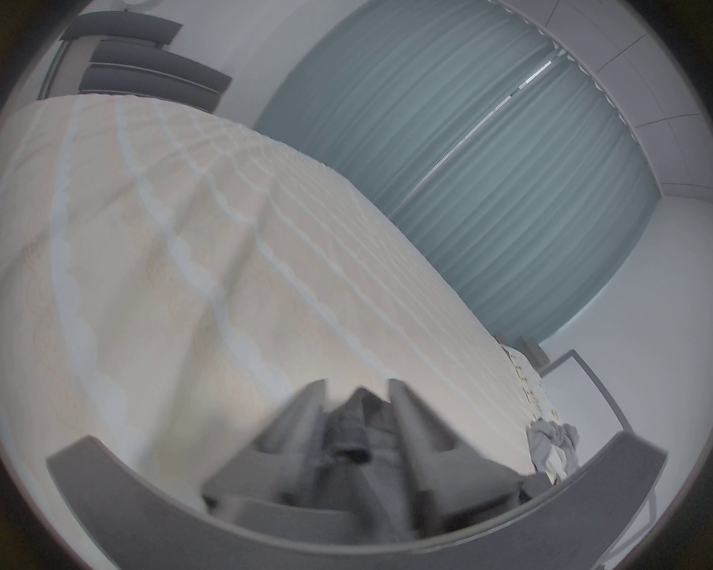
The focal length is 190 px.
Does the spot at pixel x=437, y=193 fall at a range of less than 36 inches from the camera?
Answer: No.
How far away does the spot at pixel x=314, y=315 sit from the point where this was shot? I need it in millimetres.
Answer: Estimated at 155 millimetres.
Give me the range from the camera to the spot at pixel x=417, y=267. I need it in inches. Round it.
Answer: The camera is 26 inches from the spot at pixel x=417, y=267.
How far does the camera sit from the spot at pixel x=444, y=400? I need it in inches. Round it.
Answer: That's 8 inches.
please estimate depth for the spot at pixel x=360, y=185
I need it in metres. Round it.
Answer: Roughly 1.37 metres from the viewpoint.
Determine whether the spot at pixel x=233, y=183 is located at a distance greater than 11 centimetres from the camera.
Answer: Yes.
